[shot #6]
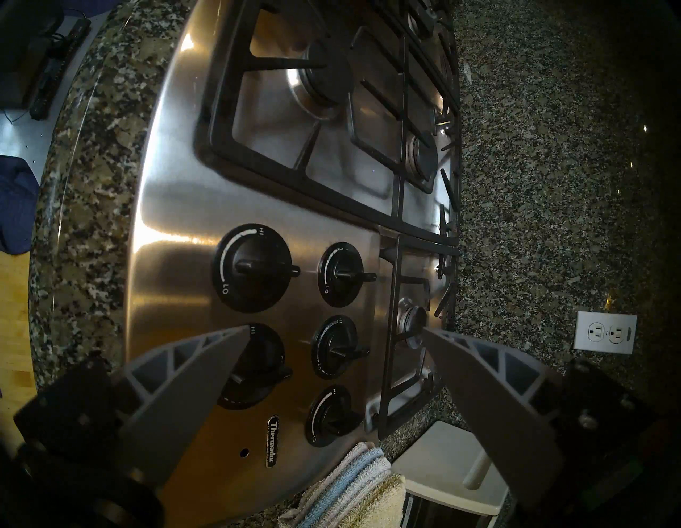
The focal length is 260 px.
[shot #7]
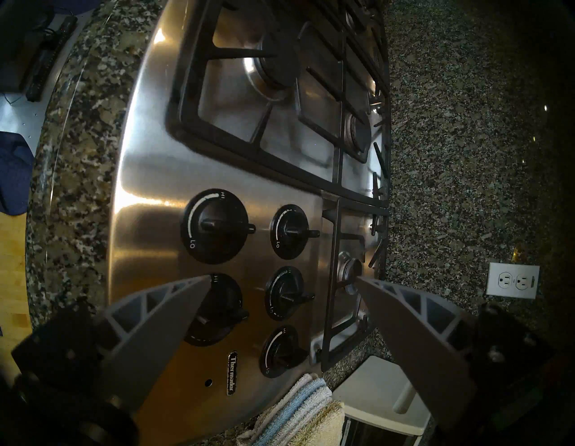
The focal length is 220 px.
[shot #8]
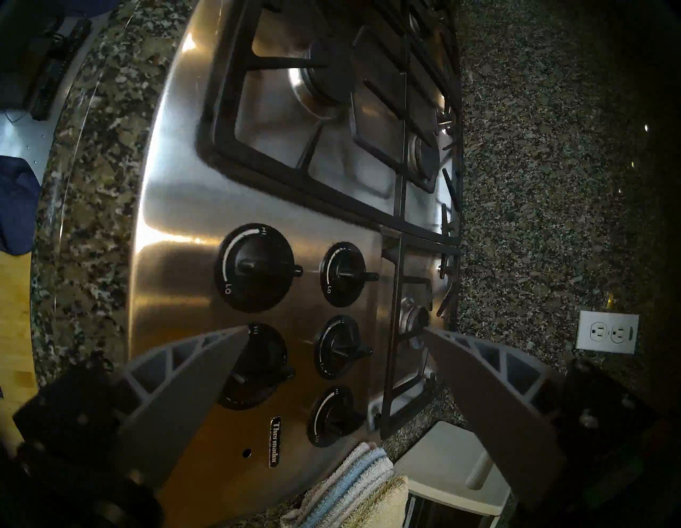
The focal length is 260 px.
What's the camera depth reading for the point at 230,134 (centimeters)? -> I'd estimate 15.5 centimeters.
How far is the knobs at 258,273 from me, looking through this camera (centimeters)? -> 19.1 centimeters.
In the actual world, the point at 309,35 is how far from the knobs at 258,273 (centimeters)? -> It comes to 22.1 centimeters.
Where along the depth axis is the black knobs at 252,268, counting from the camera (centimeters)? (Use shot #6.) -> About 18.7 centimeters.
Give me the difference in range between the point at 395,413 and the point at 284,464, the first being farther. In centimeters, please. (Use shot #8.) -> Roughly 11.3 centimeters farther from the camera.
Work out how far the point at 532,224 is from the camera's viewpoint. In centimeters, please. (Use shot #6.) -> 45.8 centimeters, roughly.
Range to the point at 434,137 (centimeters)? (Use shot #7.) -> About 48.5 centimeters.
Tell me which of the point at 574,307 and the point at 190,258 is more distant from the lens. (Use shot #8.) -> The more distant is the point at 574,307.
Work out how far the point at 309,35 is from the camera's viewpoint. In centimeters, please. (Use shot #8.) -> I'd estimate 21.1 centimeters.
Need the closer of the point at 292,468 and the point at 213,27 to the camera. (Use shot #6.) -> The point at 213,27 is the nearer one.
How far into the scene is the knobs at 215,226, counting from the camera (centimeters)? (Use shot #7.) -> It's about 18.7 centimeters away.
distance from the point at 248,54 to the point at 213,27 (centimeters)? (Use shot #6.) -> Roughly 4.5 centimeters.
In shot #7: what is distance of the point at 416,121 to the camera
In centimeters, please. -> Estimated at 51.5 centimeters.
